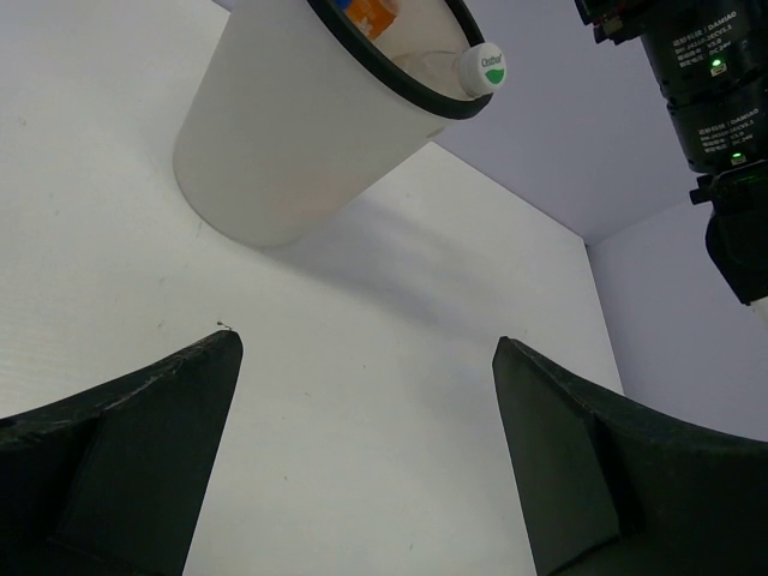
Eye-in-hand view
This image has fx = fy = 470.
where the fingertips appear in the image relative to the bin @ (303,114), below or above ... below
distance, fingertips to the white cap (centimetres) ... 24.5
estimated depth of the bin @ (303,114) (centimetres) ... 31.6
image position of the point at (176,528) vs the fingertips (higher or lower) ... lower
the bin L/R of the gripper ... left
